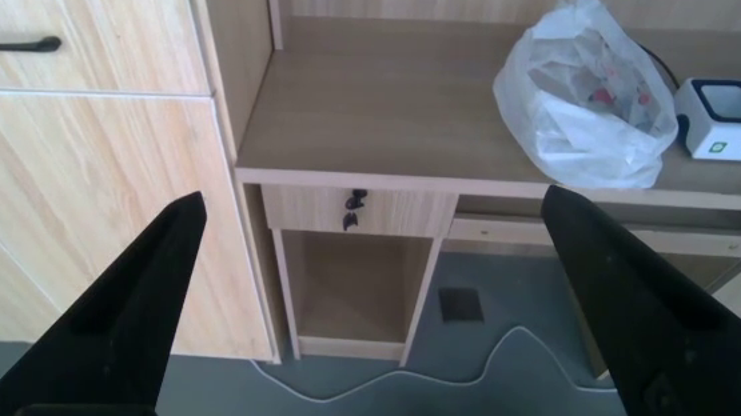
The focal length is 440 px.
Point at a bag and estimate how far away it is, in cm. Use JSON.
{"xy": [581, 94], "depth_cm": 63.2}
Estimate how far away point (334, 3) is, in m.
0.752
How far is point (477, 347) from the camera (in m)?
0.992
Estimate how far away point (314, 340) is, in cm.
91.8
